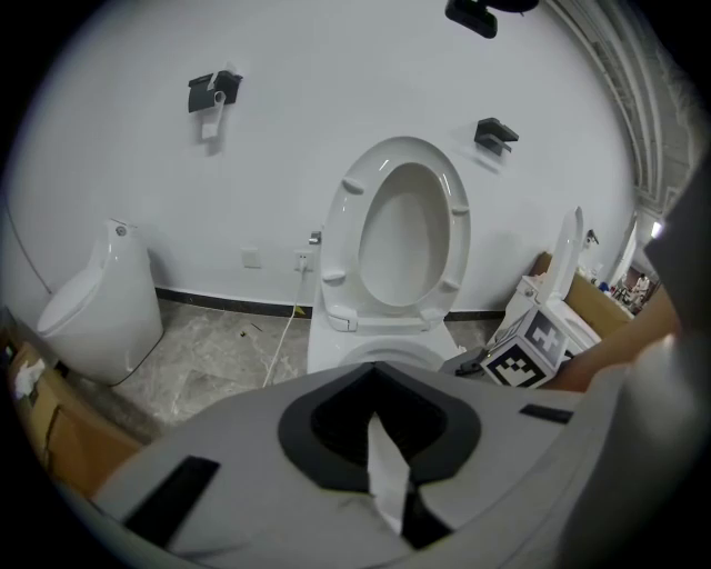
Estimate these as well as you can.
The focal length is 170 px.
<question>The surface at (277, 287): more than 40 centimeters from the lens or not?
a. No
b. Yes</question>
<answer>b. Yes</answer>
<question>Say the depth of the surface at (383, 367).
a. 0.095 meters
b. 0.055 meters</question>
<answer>a. 0.095 meters</answer>
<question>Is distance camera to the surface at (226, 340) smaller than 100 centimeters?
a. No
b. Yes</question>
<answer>b. Yes</answer>
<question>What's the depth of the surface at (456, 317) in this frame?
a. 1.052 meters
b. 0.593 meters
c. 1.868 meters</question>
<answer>a. 1.052 meters</answer>
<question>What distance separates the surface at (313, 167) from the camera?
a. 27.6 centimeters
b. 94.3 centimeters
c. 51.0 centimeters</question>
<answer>c. 51.0 centimeters</answer>
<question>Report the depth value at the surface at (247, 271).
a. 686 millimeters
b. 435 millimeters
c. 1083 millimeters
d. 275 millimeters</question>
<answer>a. 686 millimeters</answer>
